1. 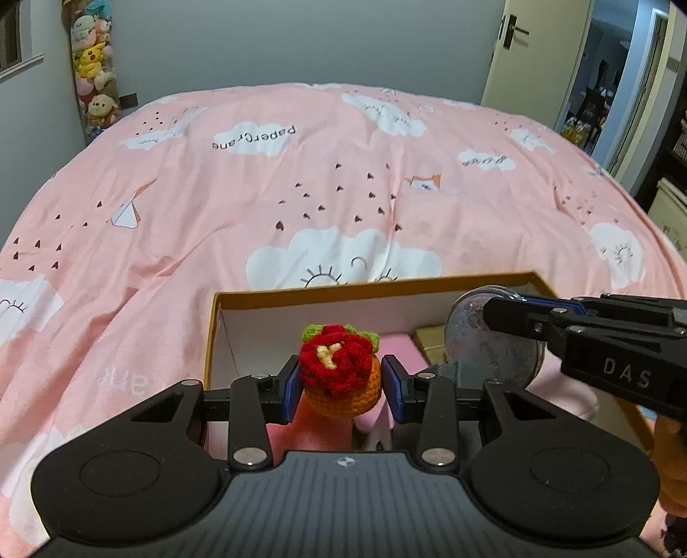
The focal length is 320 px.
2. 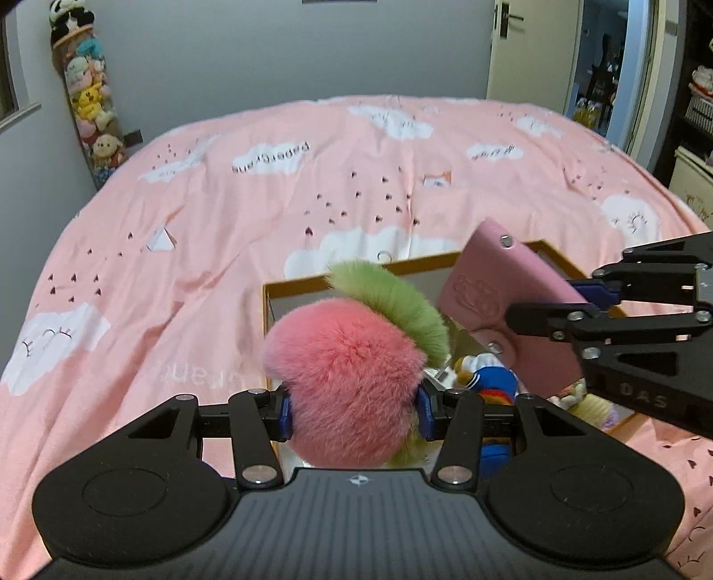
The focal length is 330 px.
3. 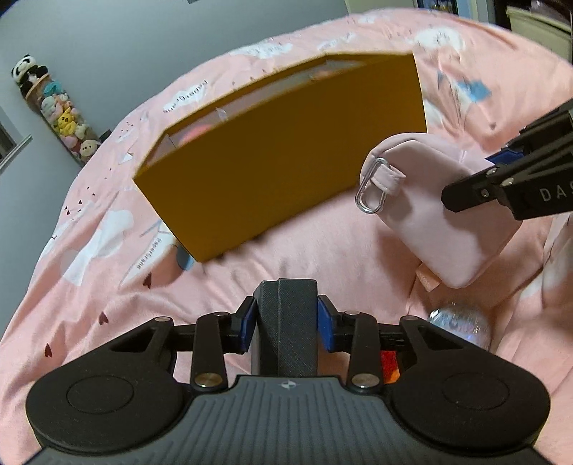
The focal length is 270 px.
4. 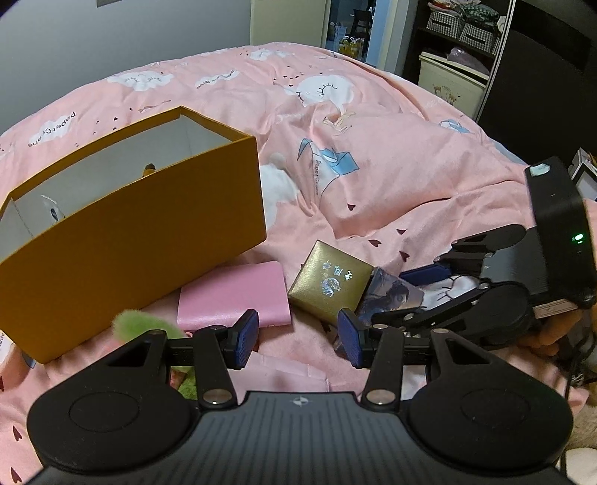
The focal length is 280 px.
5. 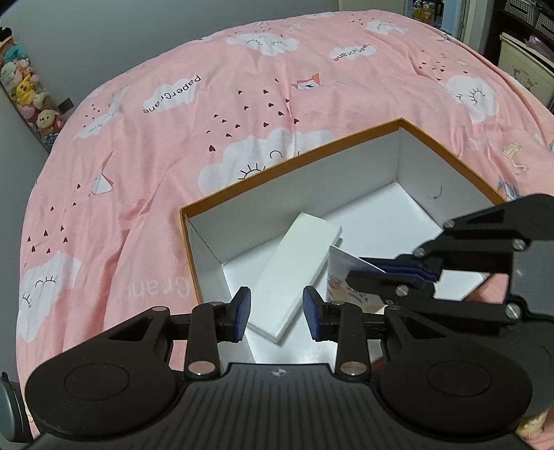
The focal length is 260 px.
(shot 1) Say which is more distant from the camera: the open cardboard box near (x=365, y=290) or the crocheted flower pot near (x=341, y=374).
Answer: the open cardboard box
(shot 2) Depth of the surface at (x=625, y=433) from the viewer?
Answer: 14.6 centimetres
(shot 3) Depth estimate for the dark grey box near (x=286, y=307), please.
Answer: 13.0 centimetres
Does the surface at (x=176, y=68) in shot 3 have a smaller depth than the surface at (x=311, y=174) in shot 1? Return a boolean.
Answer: false
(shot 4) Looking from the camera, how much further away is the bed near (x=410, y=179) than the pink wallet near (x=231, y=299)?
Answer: 8.0 centimetres
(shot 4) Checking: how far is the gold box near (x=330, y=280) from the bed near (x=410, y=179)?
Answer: 18.7 centimetres
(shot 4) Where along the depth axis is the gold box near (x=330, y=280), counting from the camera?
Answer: 23.9 centimetres
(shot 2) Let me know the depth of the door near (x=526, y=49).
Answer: 153.8 centimetres
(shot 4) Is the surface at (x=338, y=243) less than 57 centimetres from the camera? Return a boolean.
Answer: true
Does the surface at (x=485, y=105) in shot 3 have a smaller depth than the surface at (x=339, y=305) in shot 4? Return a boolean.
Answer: false
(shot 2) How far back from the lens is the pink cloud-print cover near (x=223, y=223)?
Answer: 48.6 centimetres
